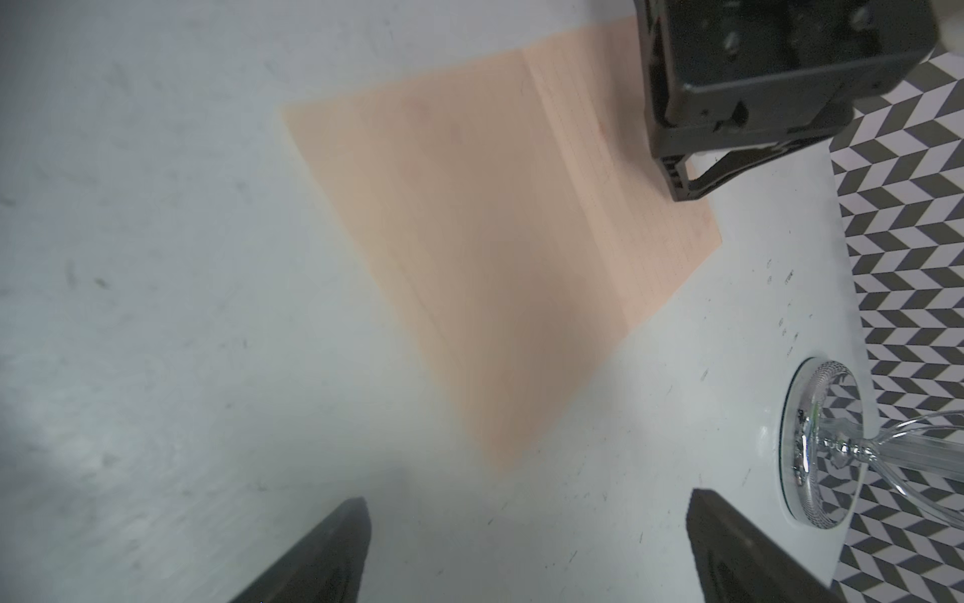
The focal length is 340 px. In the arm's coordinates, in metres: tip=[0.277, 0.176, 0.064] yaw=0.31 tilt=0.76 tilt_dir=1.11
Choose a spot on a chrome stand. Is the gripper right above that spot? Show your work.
Chrome stand: pixel (819, 442)
Where the gripper would land: (434, 448)
Offset right in the image ≈ 0.322 m
Offset up in the image ≈ -0.041 m
Image right, in the arm's axes = (cos(yaw), sin(yaw)) = (cos(0.31), sin(0.31)) = (0.952, 0.305)
Image up, in the arm's axes = (-sin(yaw), cos(yaw)) = (-0.305, 0.952)
Move = offset right × image right + offset up × image up = 0.322 × (0.952, 0.305) + (-0.041) × (-0.305, 0.952) = (0.319, 0.059) m
Target = tip + move = (0.277, 0.176) + (0.319, 0.059) = (0.596, 0.235) m
Distance to move = √(0.319² + 0.059²) = 0.324 m
Lined up (within 0.02 m)? 0.324 ≥ 0.02, so no
